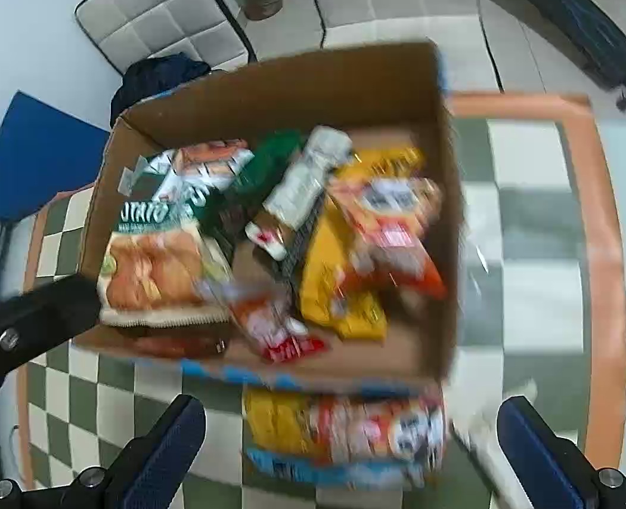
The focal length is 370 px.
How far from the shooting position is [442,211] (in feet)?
0.797

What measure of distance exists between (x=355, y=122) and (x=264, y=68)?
0.350 feet

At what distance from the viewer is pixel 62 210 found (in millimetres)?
532

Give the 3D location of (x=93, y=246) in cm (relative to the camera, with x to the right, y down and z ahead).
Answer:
(-22.1, -1.3, 32.1)

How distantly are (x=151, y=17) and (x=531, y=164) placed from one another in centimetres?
97.5

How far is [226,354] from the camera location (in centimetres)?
33.6

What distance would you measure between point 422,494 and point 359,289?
184mm

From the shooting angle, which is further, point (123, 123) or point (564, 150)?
point (123, 123)

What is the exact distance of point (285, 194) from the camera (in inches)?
12.28

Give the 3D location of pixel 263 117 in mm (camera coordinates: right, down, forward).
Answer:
(-52, -138, 350)

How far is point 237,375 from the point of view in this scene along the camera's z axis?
216 millimetres

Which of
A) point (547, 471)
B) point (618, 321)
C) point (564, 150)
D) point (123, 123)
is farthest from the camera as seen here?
point (123, 123)

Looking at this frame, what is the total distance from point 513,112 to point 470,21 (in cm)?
59.7

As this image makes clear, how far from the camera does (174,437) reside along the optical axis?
0.089 meters

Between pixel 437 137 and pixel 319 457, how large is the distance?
0.973 ft

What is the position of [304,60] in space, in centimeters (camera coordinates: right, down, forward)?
(-1.0, -15.9, 27.2)

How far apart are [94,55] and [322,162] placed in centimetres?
98.0

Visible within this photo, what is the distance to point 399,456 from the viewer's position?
0.790ft

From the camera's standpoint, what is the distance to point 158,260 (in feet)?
0.891

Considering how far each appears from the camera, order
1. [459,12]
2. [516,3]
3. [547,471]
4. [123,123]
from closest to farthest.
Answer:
[547,471]
[123,123]
[459,12]
[516,3]

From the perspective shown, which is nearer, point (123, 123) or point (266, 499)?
point (266, 499)

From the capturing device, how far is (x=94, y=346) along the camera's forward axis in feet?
0.966
